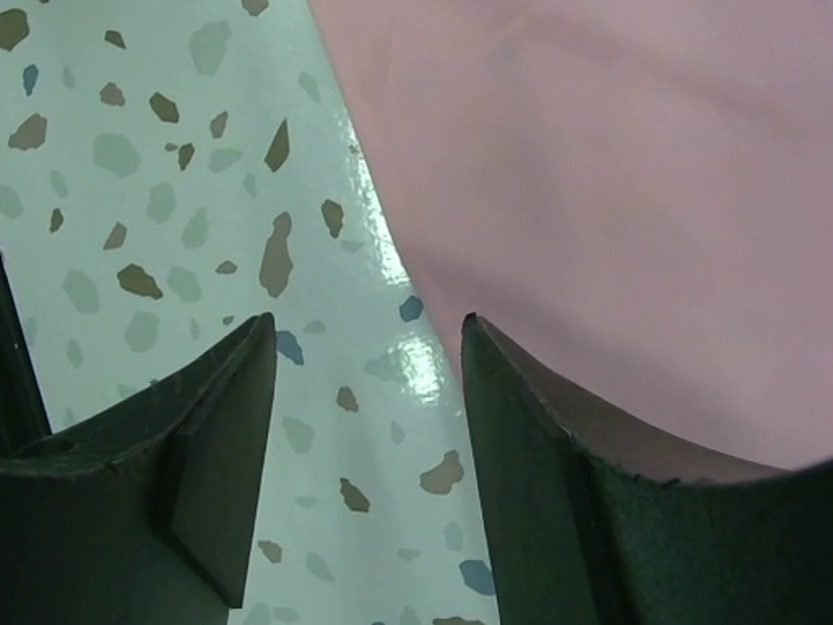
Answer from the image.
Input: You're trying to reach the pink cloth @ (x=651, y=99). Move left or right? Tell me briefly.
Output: I'm going with right.
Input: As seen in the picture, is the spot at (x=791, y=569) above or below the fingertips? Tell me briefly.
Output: In the picture, the spot at (x=791, y=569) is below the fingertips.
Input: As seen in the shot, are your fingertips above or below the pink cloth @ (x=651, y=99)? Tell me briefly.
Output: In the shot, the fingertips are below the pink cloth @ (x=651, y=99).
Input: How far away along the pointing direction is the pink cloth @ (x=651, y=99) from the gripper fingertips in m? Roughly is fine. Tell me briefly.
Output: 0.08 m more.
